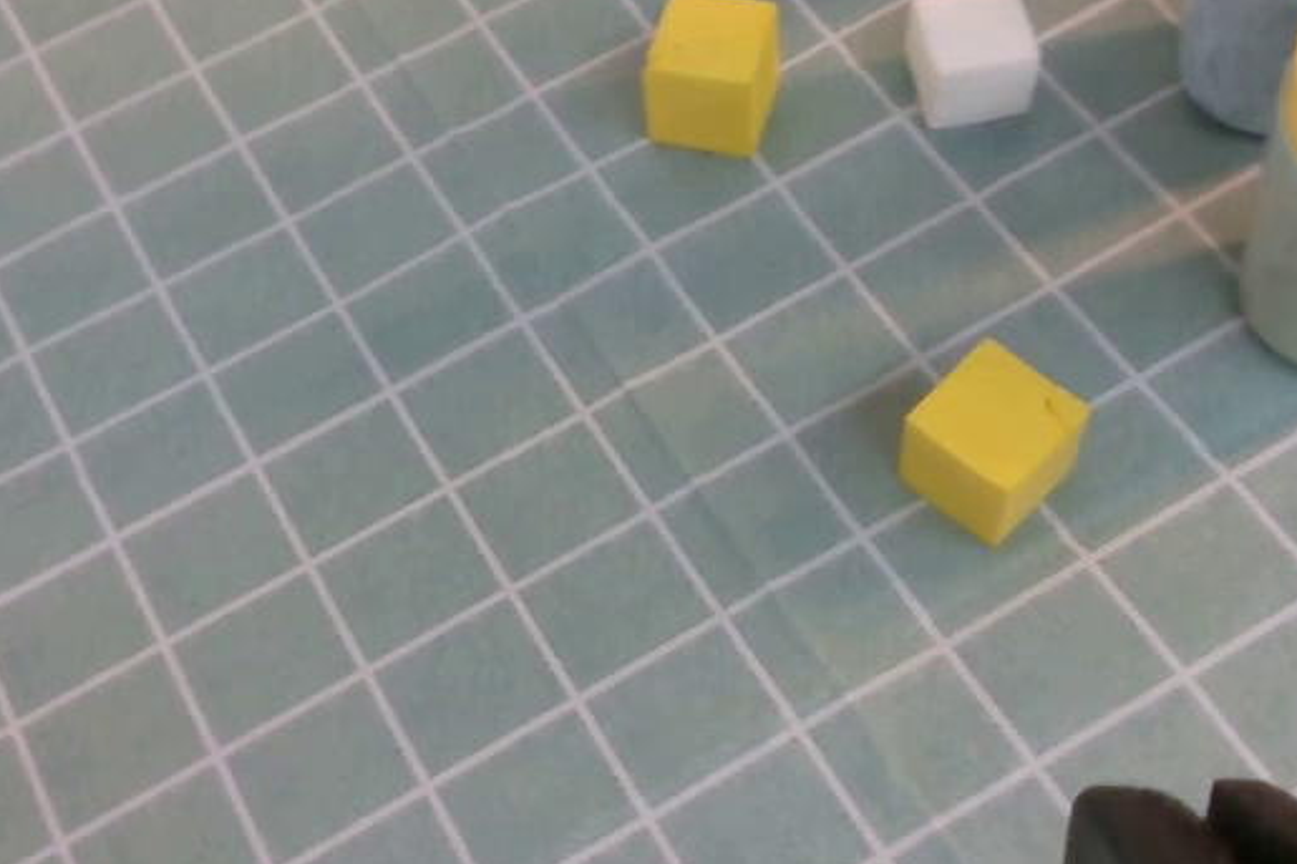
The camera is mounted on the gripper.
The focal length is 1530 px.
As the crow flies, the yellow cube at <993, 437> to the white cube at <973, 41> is 5.8 inches.
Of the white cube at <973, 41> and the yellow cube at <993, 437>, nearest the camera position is the yellow cube.
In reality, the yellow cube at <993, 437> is 1.8 inches wide.
